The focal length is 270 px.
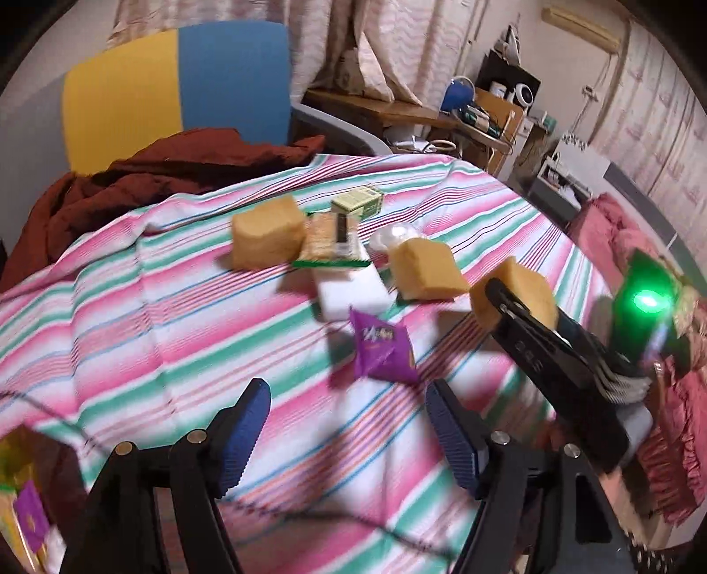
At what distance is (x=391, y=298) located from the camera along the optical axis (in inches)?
9.96

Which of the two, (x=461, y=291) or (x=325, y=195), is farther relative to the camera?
(x=325, y=195)

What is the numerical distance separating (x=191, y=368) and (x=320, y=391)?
99mm

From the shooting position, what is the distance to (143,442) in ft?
0.434

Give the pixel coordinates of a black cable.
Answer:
(309, 516)

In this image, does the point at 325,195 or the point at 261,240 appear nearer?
the point at 261,240

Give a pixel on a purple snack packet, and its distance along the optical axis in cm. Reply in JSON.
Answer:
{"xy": [382, 345], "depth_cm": 18.2}

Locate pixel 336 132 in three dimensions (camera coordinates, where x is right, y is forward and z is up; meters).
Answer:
(-0.030, 0.635, 0.484)

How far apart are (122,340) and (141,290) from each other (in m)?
0.055

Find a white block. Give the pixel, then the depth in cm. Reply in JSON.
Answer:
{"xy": [349, 287], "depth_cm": 23.0}

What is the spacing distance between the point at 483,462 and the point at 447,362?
0.523ft

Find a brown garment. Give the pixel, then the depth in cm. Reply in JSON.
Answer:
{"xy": [154, 171], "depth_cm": 32.6}

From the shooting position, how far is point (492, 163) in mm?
1610

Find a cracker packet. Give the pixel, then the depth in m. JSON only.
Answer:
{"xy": [328, 239], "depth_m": 0.228}

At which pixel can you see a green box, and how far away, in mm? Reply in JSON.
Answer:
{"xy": [357, 204], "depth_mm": 297}

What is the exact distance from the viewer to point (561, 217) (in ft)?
5.661

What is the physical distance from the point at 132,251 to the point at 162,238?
4.0 cm

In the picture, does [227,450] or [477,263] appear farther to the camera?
[477,263]

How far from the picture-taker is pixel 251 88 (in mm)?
600

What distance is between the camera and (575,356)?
11.9 centimetres

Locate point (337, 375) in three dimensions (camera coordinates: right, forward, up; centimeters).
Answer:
(-0.7, 19.7, -5.0)

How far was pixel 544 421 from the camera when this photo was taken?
0.191 meters

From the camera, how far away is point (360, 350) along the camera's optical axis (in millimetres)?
179
